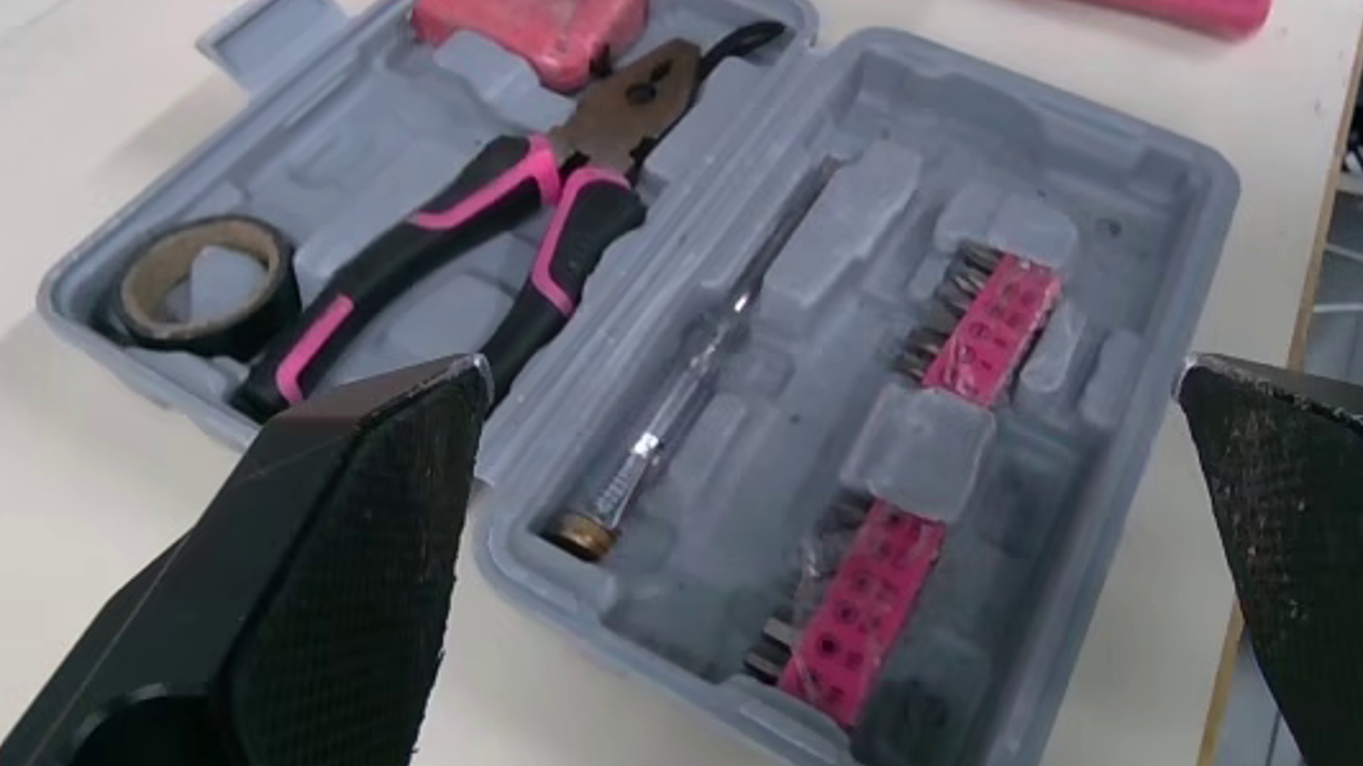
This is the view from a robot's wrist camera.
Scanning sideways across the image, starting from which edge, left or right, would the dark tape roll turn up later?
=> Right
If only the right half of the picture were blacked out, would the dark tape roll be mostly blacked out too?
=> No
